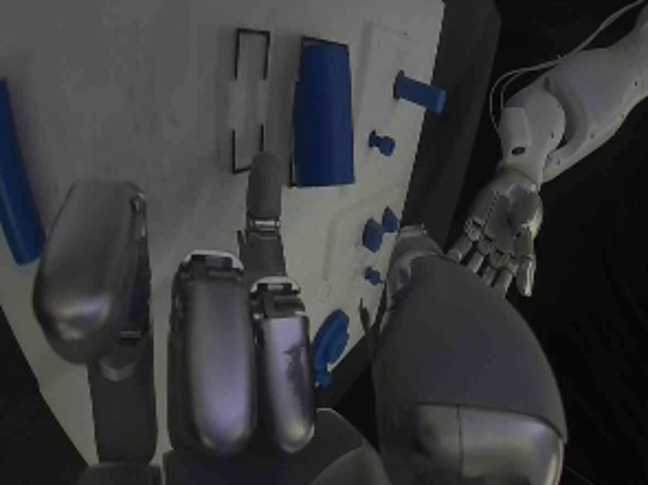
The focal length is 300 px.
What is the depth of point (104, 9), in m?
0.077
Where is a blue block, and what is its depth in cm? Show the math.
Location: (321, 110)
Opposite edges: (293, 113), (350, 113)
Size in pixels = 350 - 293 = 57 px
Physical size ≈ 3.0 cm
Distance = focal length × physical size / size in pixels = 300 × 3.0 / 57 = 15.8 cm
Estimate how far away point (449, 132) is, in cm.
43.5
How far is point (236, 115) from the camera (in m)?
0.129
